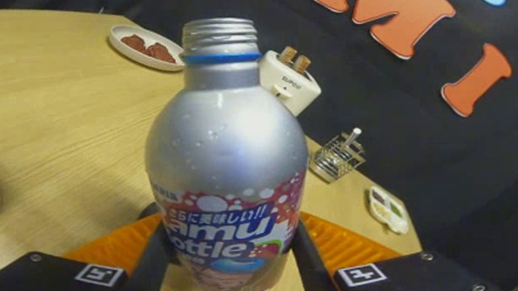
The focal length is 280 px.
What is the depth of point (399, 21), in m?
0.574
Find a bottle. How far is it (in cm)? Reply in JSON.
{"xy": [224, 161], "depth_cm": 8.5}
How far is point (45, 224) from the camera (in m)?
0.181
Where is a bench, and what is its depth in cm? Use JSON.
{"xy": [50, 85], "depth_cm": 32.0}
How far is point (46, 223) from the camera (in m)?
0.183
